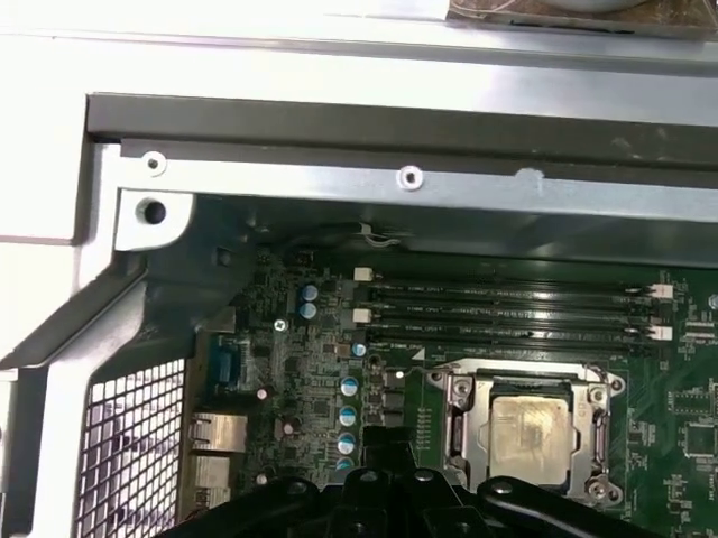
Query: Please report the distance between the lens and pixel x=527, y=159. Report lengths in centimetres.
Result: Approximately 8.5 centimetres.
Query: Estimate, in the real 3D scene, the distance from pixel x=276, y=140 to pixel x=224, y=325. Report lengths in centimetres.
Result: Approximately 14.0 centimetres.
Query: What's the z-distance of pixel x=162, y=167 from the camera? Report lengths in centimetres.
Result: Approximately 8.6 centimetres.
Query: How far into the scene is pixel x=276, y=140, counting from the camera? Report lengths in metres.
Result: Approximately 0.085 metres.
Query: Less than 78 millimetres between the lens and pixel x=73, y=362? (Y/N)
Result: N.
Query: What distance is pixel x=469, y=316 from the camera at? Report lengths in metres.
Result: Approximately 0.231 metres.
